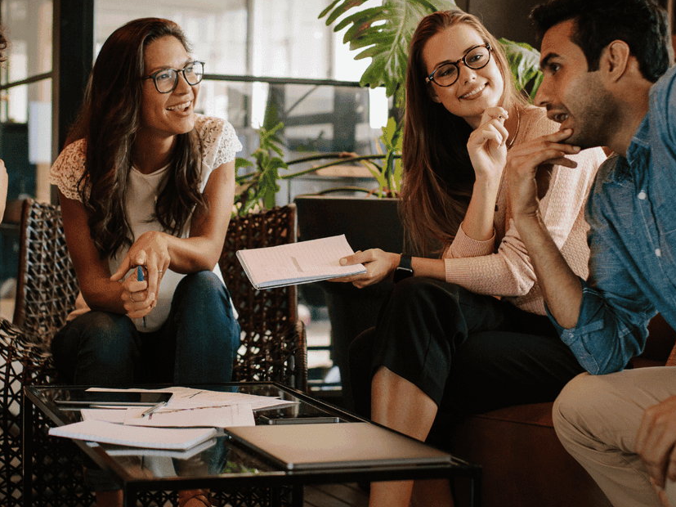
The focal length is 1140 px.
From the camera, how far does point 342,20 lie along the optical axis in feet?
11.6

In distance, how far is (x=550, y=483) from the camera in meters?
1.91

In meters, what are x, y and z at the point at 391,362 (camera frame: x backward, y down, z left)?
(-2.07, 0.20, -0.10)

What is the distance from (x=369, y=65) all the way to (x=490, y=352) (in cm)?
164

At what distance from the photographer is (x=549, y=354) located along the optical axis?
2.08m

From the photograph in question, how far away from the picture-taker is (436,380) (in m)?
2.05

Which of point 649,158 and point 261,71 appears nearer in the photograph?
point 649,158

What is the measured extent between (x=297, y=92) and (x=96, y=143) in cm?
181

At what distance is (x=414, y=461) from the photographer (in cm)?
137

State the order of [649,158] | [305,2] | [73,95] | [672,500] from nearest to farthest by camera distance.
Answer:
[672,500] < [649,158] < [73,95] < [305,2]

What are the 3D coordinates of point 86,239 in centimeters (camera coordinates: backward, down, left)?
(-249, -3, 55)

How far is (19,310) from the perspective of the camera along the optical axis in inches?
103

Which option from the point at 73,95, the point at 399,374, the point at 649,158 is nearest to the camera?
the point at 649,158

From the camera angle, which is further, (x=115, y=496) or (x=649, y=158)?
(x=115, y=496)

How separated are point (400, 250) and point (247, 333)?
899 mm

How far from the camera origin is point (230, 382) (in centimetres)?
221

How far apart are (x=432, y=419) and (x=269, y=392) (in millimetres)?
298

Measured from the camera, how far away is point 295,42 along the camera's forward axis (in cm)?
437

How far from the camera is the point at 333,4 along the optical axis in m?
3.50

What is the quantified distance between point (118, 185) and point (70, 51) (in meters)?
1.39

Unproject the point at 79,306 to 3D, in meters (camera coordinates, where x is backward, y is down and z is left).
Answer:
(-2.60, 0.12, 0.59)

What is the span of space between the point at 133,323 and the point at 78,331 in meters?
0.14

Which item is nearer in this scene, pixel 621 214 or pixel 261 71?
pixel 621 214
